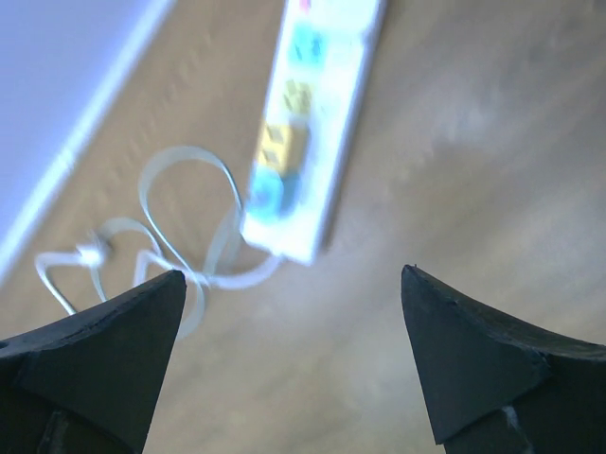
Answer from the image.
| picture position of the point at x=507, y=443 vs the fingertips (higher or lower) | lower |
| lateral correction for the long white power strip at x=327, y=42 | right |
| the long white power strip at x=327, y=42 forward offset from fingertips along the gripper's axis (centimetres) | 24.0 |
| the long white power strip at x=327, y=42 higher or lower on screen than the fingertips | higher |
